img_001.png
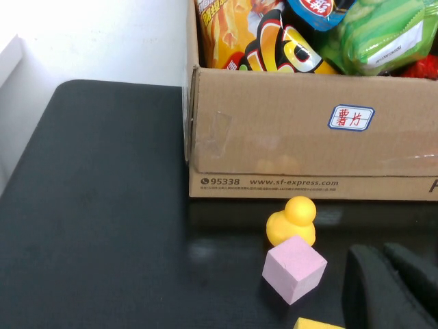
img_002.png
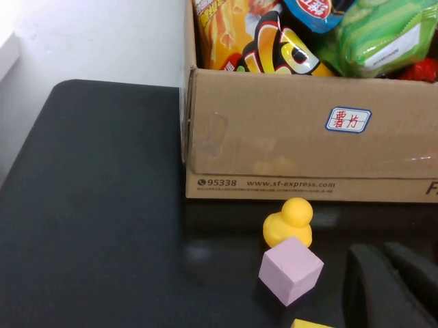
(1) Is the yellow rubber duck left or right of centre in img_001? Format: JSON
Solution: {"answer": "right"}
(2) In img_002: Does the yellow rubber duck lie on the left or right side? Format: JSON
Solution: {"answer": "right"}
